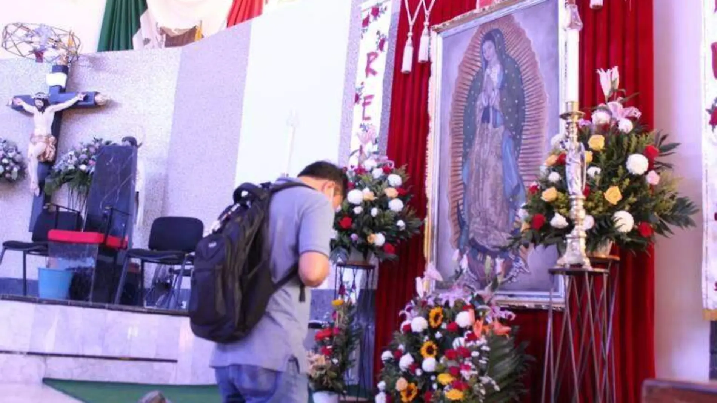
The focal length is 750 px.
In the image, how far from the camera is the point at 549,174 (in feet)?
12.6

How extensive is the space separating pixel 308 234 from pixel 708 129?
257cm

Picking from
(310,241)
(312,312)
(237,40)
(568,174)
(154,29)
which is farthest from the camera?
(154,29)

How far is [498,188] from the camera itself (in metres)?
4.82

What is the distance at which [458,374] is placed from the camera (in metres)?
3.80

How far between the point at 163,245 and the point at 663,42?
4.43 meters

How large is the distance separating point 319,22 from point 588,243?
401cm

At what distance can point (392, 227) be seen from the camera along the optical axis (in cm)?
499

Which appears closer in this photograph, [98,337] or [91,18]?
[98,337]

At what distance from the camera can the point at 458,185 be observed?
5.09m

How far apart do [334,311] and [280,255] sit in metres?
2.90

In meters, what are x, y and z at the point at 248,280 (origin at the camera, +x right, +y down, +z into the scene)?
(-0.31, 0.22, 2.13)

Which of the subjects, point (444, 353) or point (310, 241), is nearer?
point (310, 241)

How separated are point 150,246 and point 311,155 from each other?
1.67 m

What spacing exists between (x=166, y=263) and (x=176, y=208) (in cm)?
177

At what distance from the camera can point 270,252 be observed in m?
2.20

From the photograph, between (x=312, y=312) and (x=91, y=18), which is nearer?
(x=312, y=312)

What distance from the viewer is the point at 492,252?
4773 mm

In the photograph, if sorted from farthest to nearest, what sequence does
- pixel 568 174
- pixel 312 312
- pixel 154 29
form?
pixel 154 29, pixel 312 312, pixel 568 174

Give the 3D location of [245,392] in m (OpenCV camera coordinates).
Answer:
(-0.31, 0.53, 2.07)

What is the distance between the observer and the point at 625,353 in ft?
12.5

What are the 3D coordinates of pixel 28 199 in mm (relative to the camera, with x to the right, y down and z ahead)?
(-3765, -28, 8531)

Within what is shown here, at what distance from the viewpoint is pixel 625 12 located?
13.8 feet
